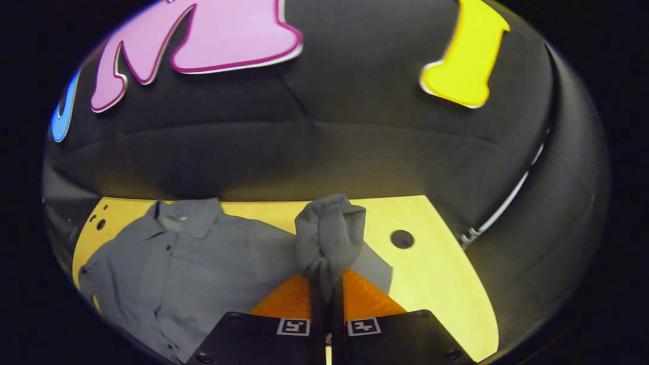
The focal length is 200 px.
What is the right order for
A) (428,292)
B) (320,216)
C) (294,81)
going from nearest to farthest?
(320,216) < (294,81) < (428,292)

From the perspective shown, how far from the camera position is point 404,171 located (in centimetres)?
37.1

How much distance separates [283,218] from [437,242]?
0.336 m

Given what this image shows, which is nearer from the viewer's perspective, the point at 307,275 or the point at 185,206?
the point at 307,275

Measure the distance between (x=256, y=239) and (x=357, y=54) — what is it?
14.00 inches

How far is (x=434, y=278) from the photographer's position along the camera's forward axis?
265mm

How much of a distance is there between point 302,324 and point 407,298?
10.59 inches

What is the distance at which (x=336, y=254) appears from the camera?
136mm

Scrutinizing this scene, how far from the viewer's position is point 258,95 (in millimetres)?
205

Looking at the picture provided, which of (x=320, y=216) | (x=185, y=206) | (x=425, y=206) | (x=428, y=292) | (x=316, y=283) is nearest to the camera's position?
(x=316, y=283)

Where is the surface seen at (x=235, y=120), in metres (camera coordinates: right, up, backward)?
(-0.122, 0.096, -0.230)

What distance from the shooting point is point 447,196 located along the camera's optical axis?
0.445 m

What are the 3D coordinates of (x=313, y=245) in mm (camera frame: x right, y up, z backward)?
(-9, -57, -146)

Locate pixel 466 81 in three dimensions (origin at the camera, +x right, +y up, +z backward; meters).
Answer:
(0.213, 0.174, -0.189)

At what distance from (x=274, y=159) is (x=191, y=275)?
282mm

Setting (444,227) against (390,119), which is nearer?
(390,119)

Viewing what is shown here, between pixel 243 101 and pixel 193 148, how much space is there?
0.423 feet

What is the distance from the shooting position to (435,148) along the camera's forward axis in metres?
0.324

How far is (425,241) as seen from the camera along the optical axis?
34.2cm

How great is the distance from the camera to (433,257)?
30.6 cm

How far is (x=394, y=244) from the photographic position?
1.118 feet

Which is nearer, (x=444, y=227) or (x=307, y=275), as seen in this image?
(x=307, y=275)

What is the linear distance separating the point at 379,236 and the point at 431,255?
12.1cm
